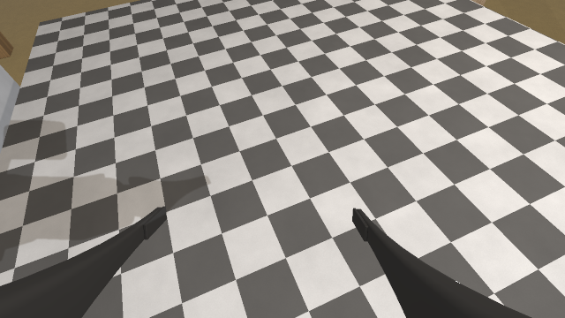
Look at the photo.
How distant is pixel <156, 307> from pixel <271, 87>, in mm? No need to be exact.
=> 299
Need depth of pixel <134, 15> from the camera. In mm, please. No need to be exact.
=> 598
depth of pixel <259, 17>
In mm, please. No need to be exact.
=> 557
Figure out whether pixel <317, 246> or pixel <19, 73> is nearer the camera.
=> pixel <317, 246>
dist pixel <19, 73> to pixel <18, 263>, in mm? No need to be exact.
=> 2476
